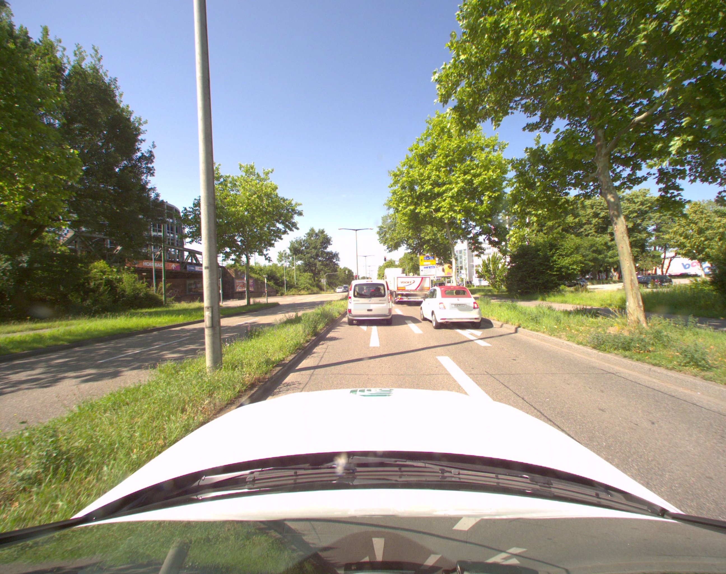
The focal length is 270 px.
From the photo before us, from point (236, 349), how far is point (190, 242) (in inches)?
844

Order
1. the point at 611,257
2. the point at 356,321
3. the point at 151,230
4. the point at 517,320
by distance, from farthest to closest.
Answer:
the point at 611,257 → the point at 151,230 → the point at 356,321 → the point at 517,320

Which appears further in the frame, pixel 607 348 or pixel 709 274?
pixel 709 274

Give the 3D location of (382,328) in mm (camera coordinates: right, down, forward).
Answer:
(490, 1492, 9493)

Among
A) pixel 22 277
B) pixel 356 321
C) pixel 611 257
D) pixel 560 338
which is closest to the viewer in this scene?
pixel 560 338

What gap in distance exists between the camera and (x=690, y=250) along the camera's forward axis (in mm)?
18053

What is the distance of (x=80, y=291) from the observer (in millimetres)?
21538

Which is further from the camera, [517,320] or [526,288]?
[526,288]

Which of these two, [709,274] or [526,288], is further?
[526,288]

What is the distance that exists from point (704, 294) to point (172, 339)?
21221 mm

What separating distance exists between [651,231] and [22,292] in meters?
98.5

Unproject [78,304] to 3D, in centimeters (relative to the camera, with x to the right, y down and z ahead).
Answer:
(-2119, 138, 1990)

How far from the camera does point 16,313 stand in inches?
657

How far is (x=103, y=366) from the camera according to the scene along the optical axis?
6172 mm

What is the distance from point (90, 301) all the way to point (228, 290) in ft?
114

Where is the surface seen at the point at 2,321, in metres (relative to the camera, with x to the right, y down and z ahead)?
(-21.22, 2.03, 15.74)

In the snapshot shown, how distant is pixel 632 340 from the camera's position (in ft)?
17.0

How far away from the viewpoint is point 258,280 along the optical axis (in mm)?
57959

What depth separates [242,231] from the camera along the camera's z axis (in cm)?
2314

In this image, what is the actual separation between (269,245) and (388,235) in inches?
574

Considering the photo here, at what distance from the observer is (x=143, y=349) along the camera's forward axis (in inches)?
305

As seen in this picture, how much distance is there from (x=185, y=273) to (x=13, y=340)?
45826mm

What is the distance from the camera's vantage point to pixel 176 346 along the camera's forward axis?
313 inches
